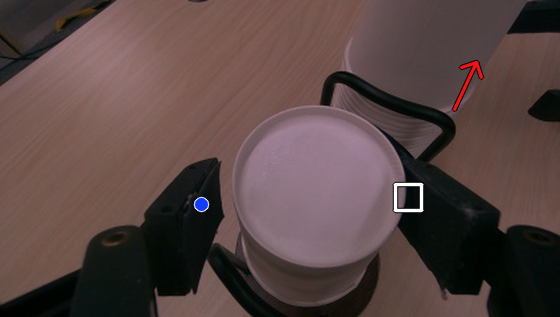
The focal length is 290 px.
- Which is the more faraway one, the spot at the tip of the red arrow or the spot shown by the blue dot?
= spot at the tip of the red arrow
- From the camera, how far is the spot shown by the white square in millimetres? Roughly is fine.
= 86
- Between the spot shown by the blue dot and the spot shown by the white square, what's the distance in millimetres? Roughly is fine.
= 61
